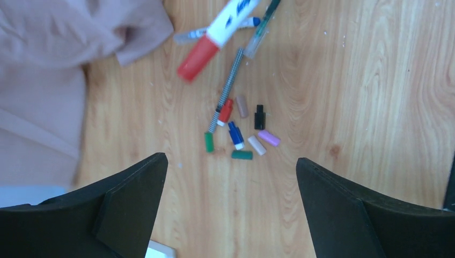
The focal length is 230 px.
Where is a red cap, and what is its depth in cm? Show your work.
Position in the image: (204, 50)
Edges: (181, 77), (211, 41)
Apparent size = sqrt((211 - 181)^2 + (77 - 41)^2) = 47 px
True size: about 3.0 cm
Depth = focal length * true size / apparent size = 230 * 3.0 / 47 = 14.7 cm
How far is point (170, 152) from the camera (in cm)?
40.4
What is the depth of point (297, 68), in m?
0.291
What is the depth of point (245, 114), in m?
0.326
